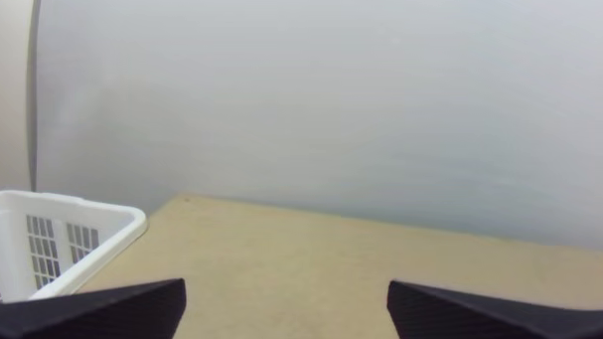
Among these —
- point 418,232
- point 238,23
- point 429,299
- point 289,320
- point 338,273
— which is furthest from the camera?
point 238,23

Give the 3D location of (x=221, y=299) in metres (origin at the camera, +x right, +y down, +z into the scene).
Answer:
(-0.069, 0.111, 0.274)

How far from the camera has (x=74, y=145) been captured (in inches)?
22.87

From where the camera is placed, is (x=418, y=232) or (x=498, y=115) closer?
(x=418, y=232)

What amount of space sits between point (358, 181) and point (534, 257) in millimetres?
320

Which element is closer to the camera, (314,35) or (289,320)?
(289,320)

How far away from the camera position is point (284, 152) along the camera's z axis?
22.28 inches

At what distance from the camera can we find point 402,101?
536mm

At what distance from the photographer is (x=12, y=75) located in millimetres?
553

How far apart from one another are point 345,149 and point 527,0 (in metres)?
0.45

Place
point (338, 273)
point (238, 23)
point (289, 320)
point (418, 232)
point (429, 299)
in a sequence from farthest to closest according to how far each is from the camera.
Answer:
point (238, 23) → point (418, 232) → point (338, 273) → point (289, 320) → point (429, 299)

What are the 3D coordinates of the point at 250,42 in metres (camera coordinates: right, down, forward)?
(-0.079, -0.206, 0.523)

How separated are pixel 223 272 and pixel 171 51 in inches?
15.75

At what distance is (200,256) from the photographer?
1.097ft

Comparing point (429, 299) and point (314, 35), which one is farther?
point (314, 35)

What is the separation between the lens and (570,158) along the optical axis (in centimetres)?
53.8

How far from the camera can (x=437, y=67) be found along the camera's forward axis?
0.52 meters

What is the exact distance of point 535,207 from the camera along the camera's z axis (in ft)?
1.86

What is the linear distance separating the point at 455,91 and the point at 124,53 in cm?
57.6

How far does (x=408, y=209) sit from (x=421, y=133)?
133 mm

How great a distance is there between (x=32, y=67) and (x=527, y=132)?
3.280ft

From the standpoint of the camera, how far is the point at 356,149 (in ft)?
1.84

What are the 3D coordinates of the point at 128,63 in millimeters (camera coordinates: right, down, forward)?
(-304, -197, 537)
